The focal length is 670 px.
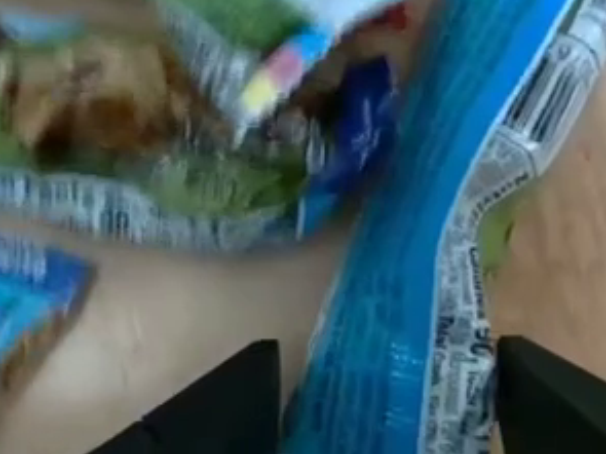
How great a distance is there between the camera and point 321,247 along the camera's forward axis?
12.0 centimetres

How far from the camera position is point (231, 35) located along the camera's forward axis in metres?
0.092

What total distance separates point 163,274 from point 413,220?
47 mm

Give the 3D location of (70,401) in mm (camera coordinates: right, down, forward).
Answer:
(-39, 30, 113)

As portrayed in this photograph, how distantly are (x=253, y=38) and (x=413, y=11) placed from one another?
0.153ft

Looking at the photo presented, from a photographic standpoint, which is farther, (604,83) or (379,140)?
(604,83)

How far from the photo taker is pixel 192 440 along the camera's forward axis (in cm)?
7.0

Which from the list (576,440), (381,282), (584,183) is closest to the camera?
(576,440)

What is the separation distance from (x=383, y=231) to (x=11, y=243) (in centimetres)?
6.2

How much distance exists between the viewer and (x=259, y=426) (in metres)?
0.088

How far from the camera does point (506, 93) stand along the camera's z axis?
9.1cm

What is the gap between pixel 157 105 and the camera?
0.099 m

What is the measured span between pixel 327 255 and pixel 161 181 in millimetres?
34

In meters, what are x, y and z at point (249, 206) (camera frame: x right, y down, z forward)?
(-0.008, -0.003, 0.101)

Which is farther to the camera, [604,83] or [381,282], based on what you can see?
[604,83]

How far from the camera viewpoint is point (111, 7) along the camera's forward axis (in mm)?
127

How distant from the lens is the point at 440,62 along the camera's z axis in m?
0.103
